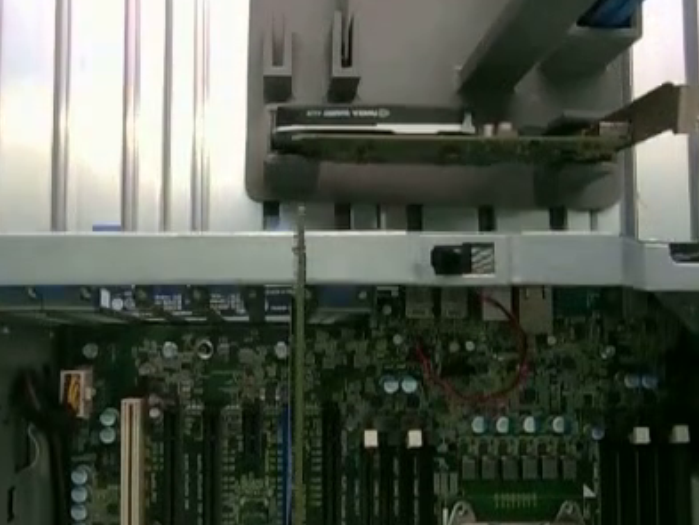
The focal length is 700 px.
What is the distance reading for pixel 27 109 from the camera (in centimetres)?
38.1

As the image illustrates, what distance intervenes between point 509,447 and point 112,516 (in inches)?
8.18

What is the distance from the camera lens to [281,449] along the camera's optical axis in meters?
0.354

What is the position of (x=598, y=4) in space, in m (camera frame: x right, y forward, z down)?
(0.122, 0.374, -0.127)

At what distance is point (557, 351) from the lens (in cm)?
37.8

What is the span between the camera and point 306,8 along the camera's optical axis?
1.316 feet

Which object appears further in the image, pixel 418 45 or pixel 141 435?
pixel 418 45

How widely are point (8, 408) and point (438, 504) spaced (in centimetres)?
21.6

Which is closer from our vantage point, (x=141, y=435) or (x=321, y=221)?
(x=141, y=435)

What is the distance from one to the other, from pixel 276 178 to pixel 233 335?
84 millimetres

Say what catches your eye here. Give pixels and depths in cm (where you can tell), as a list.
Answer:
- ram (299, 403)
- motherboard (495, 419): 36.8 cm

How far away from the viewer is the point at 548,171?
40.9 cm

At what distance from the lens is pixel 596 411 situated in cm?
37.5

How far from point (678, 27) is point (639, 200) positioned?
0.104 metres

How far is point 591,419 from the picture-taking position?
1.228 ft

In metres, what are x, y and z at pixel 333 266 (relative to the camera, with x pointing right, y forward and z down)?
(-0.005, 0.219, 0.001)

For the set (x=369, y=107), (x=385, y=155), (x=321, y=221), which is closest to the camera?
(x=369, y=107)

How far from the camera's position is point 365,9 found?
40.6 cm
